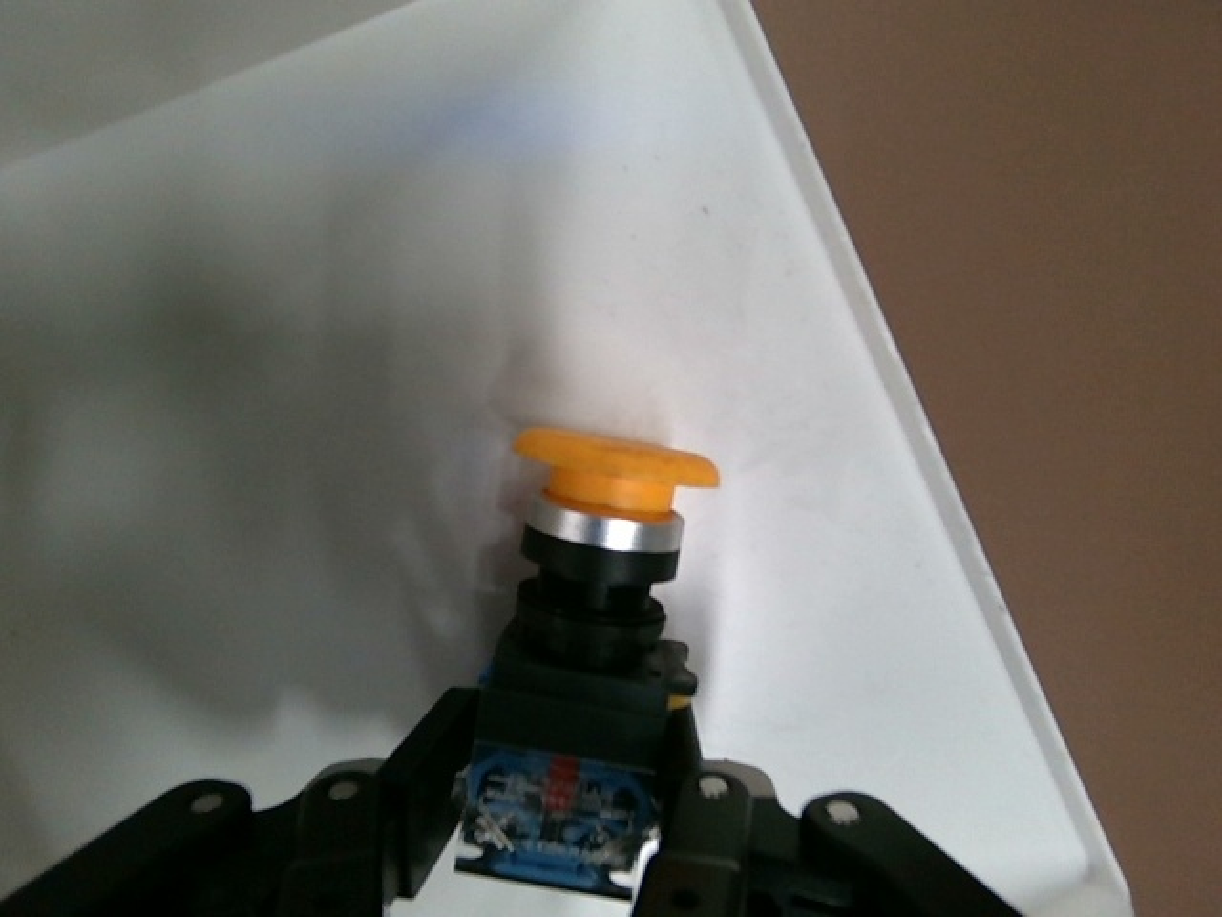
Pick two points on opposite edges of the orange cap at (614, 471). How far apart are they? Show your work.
True span ≈ 1.4 cm
Opposite edges: (608, 515), (620, 440)
Span in the image = sqrt((620 - 608)^2 + (515 - 440)^2) = 76 px
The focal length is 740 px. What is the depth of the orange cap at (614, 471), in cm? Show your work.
Depth = focal length * true span / span in the image = 740 * 1.4 / 76 = 13.6 cm
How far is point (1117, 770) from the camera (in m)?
0.191
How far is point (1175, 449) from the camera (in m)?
0.185
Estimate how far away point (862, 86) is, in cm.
17.0
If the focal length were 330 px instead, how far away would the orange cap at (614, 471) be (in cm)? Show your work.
Depth = focal length * true span / span in the image = 330 * 1.4 / 76 = 6.1 cm
